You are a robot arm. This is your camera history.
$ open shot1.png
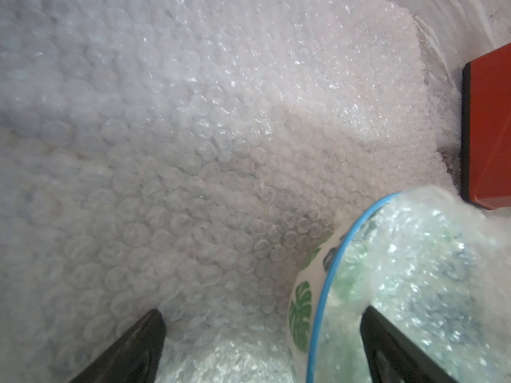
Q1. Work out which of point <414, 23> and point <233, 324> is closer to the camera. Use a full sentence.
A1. Of point <414, 23> and point <233, 324>, the camera is closer to point <233, 324>.

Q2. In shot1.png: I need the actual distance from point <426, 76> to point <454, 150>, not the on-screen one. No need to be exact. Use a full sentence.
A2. The distance separating point <426, 76> and point <454, 150> is roughly 8 centimetres.

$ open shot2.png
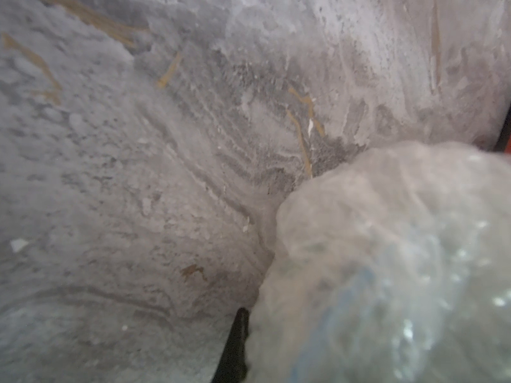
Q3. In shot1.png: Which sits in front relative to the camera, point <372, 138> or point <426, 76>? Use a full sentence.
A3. Looking at point <372, 138> and point <426, 76>, the camera sits closer to point <372, 138>.

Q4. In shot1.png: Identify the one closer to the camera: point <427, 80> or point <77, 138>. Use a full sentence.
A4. Checking point <427, 80> against point <77, 138>, the one with less depth is point <77, 138>.

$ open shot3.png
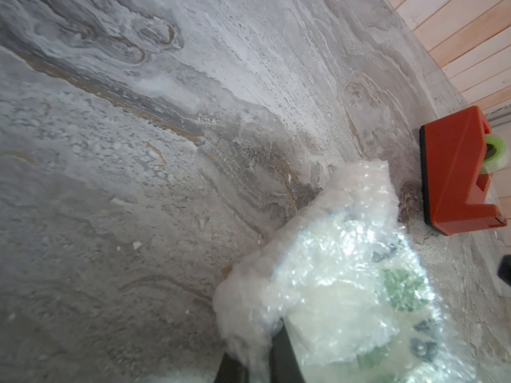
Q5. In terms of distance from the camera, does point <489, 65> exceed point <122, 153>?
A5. yes

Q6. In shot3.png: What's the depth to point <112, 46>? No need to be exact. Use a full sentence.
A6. The camera is separated from point <112, 46> by 12 centimetres.

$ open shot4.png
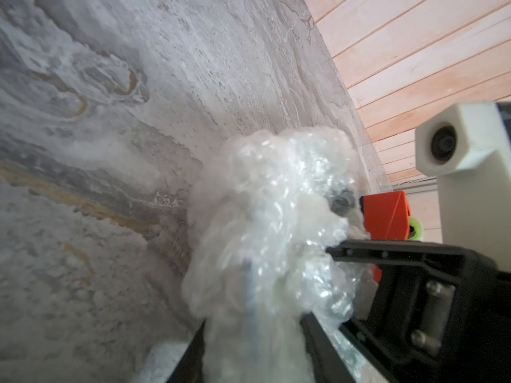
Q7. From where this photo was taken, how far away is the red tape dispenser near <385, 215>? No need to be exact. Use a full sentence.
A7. The red tape dispenser near <385, 215> is at a depth of 32 centimetres.

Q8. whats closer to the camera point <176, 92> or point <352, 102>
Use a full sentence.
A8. Of the two, point <176, 92> and point <352, 102>, the one nearest the camera is point <176, 92>.

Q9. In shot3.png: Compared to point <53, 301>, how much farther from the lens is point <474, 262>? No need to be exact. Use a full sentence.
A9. The range offset of point <474, 262> beyond point <53, 301> is 27 centimetres.

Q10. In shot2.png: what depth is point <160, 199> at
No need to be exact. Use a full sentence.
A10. The camera sees point <160, 199> at a depth of 8 centimetres.

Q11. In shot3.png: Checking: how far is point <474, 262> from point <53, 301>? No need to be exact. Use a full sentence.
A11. Between point <474, 262> and point <53, 301>, the distance is 54 centimetres.

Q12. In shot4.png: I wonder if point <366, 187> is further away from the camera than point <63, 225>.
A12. yes

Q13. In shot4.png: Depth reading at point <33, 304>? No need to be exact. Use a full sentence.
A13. Point <33, 304> is at a depth of 7 centimetres.

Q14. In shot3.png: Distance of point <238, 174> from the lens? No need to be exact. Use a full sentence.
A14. In camera coordinates, point <238, 174> has a depth of 14 centimetres.

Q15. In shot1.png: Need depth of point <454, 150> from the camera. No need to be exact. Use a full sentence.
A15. From the lens, point <454, 150> is about 22 centimetres away.

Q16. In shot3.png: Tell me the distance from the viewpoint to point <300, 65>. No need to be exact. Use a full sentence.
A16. The distance between the lens and point <300, 65> is 20 centimetres.

